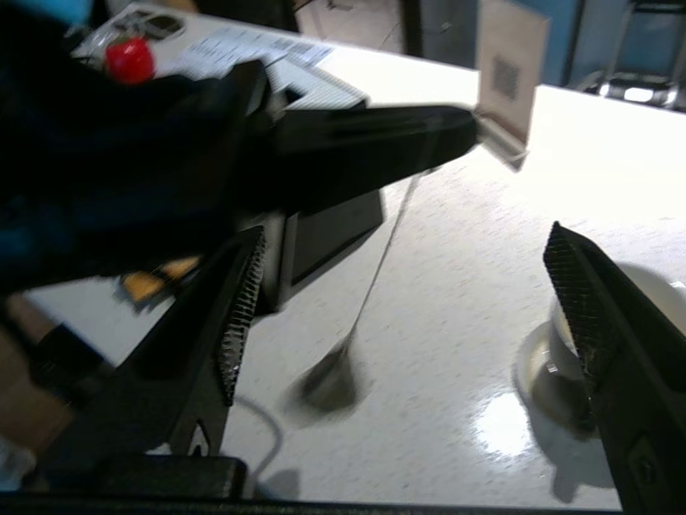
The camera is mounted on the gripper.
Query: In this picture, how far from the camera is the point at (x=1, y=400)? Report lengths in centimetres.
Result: 152.2 centimetres
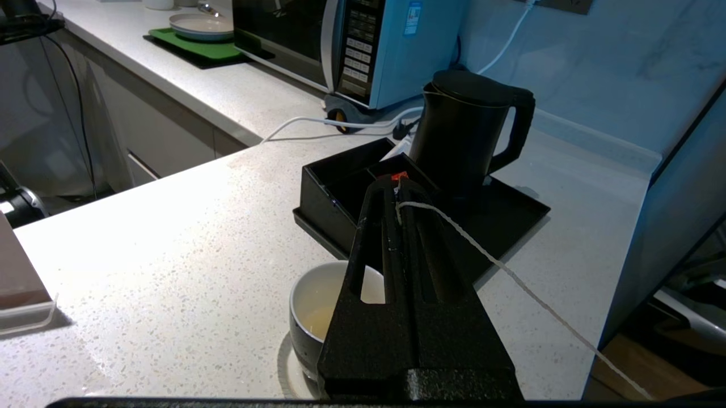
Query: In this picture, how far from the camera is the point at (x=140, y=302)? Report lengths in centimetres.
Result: 38.8 centimetres
